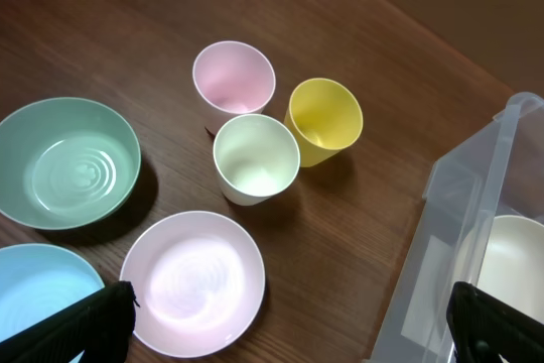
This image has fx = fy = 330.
Is the yellow plastic cup at x=323, y=120 at a distance of more than 20 cm from the gripper's fingertips, in a straight line? (yes/no)
yes
Which lateral direction should the end effector move to get clear of the blue bowl at x=32, y=277?
right
with the yellow plastic cup at x=323, y=120 as reference, is the blue bowl at x=32, y=277 up or down in the image
down
